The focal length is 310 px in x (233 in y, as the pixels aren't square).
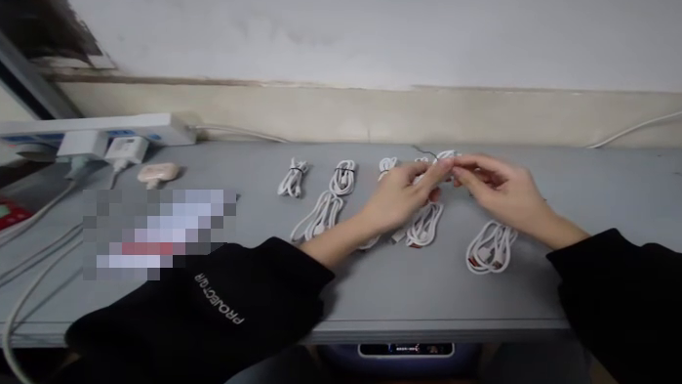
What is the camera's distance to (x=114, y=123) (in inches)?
21.23

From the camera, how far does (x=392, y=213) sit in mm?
273

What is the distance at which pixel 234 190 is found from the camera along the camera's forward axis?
1.487 ft

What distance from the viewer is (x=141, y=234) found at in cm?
38.7

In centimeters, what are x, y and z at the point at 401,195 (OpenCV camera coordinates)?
(5.6, 0.4, 27.9)

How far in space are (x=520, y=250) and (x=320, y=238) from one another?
209mm

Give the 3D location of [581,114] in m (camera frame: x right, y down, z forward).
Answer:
(0.405, -0.175, 0.439)

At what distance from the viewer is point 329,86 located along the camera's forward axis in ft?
1.62

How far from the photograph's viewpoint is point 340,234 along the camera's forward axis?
274mm

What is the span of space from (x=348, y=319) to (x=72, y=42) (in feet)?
2.04

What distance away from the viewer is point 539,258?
0.925 ft

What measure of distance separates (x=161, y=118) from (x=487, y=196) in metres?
0.50

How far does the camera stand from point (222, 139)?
0.61 meters

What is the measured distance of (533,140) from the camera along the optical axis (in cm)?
49.5

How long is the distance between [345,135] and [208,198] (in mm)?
257

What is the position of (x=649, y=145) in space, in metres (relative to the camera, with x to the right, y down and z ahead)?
(0.567, -0.114, 0.453)
